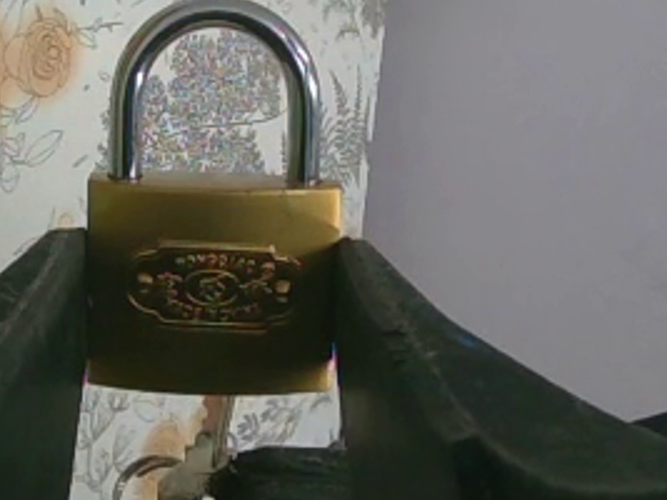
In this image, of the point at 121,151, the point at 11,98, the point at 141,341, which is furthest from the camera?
the point at 11,98

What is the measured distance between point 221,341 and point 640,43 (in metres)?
0.51

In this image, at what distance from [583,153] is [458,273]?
10.9 centimetres

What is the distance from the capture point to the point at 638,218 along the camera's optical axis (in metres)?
0.61

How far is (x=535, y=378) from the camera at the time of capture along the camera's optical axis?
0.10 m

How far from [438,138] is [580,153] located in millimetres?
87

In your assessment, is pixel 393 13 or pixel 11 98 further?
pixel 393 13

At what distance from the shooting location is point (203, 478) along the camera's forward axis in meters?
0.17

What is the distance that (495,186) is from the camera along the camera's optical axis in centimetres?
63.2

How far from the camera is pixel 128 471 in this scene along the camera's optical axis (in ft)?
0.25

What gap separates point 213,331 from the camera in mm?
140

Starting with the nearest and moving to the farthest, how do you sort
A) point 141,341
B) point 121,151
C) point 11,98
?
point 141,341 → point 121,151 → point 11,98

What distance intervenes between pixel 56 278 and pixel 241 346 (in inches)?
1.29

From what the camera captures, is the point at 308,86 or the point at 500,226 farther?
the point at 500,226

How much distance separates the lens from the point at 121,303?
111mm

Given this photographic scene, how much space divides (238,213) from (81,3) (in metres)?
0.21

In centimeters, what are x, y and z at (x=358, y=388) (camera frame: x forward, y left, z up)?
(9.1, -0.2, -1.2)

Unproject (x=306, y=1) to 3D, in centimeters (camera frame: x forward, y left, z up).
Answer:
(49.3, 1.4, 12.7)

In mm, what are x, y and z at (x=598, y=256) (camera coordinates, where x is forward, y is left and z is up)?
(619, -159, -2)

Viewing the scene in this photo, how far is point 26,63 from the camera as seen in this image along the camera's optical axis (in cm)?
30.3

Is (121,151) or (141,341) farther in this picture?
(121,151)

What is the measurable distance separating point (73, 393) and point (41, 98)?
247 millimetres

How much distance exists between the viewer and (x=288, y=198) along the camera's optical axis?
13.8 cm
